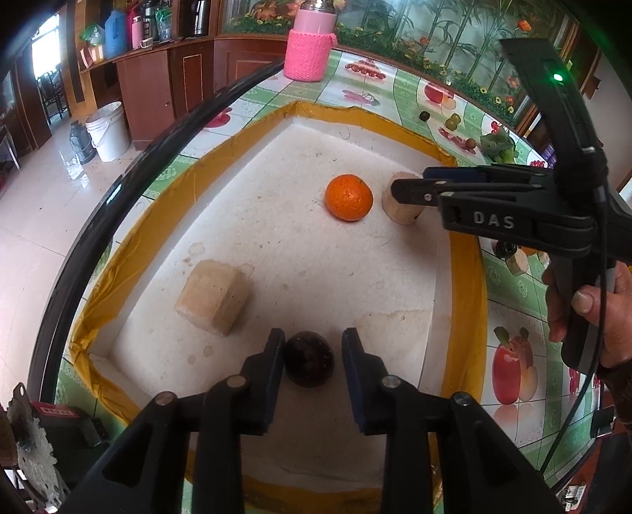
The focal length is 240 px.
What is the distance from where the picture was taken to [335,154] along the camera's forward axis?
0.733 feet

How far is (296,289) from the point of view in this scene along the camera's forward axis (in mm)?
147

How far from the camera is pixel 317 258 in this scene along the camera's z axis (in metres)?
0.161

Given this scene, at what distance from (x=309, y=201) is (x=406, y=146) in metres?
0.131

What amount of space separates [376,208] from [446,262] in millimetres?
73

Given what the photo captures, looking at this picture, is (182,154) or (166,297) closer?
(166,297)

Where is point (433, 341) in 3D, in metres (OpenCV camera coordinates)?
(0.079, 0.045, 0.140)

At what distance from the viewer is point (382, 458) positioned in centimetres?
10.3

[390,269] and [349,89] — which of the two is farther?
[349,89]

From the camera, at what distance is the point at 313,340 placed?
0.104 metres

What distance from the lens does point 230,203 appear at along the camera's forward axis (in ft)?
0.551

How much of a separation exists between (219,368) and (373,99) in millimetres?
460

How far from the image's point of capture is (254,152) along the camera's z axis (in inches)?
7.68

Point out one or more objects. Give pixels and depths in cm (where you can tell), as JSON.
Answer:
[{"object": "dark round fruit", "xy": [308, 358], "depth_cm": 9.8}, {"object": "tan block", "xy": [213, 294], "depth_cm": 10.5}, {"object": "pink knitted sleeve", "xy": [309, 51]}]

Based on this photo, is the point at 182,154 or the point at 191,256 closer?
the point at 191,256

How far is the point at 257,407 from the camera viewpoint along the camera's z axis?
6.2 centimetres

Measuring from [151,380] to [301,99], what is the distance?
1.212ft

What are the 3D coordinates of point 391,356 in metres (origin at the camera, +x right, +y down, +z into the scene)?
(0.048, 0.051, 0.136)
